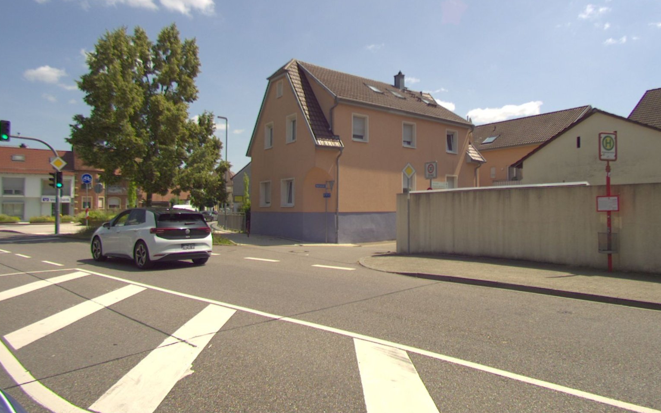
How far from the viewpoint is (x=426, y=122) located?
81.4 ft

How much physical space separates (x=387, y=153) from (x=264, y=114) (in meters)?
7.59

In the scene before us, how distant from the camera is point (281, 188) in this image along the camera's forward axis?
2342 centimetres

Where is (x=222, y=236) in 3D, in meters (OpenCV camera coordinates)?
(-2.70, 0.72, 11.01)

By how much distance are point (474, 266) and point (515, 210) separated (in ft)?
6.28

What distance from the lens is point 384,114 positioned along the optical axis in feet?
75.3

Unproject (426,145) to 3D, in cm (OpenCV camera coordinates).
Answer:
(569, -349, 2498)

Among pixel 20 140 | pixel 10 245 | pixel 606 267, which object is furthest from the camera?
pixel 20 140

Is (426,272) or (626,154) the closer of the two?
(426,272)

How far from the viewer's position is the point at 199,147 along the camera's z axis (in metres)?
25.1

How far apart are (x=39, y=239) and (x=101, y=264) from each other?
43.0 ft

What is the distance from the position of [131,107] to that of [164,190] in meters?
4.13

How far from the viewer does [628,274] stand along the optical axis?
9146 millimetres

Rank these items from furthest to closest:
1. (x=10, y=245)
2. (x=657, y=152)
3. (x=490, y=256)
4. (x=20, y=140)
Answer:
1. (x=20, y=140)
2. (x=10, y=245)
3. (x=657, y=152)
4. (x=490, y=256)

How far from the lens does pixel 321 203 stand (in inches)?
839

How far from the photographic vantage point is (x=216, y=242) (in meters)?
10.9

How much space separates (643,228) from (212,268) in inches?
400

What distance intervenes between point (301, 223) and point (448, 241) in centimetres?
1000

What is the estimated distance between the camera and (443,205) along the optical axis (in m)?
13.1

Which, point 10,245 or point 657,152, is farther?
point 10,245

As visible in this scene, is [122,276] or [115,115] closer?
[122,276]

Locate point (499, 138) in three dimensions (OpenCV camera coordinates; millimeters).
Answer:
(15604, -6074, 38793)

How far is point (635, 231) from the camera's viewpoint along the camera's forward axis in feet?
29.6
